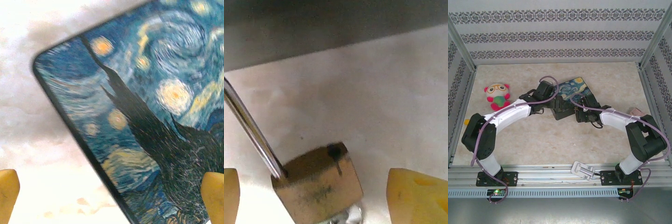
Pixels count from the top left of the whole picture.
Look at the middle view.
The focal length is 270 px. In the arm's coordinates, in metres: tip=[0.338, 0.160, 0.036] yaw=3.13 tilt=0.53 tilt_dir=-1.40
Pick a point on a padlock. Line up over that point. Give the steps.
Padlock: pixel (317, 183)
Going straight down, the gripper lands at: (315, 176)
Offset right in the picture ≈ 0.001 m
Offset up in the picture ≈ -0.003 m
Picture right, in the arm's axes = (cos(yaw), sin(yaw)) = (cos(3.13), sin(3.13)) = (-1.000, 0.012)
Picture up, in the arm's axes = (-sin(yaw), cos(yaw)) = (-0.012, -1.000)
Move = offset right × picture right + offset up × picture up = 0.001 × (-1.000, 0.012) + (-0.003) × (-0.012, -1.000) = (-0.001, 0.003) m
New position = tip + move = (0.338, 0.160) + (-0.001, 0.003) = (0.337, 0.163) m
Distance to move = √((-0.001)² + 0.003²) = 0.003 m
Already lined up (within 0.02 m)? 0.003 < 0.02, so yes
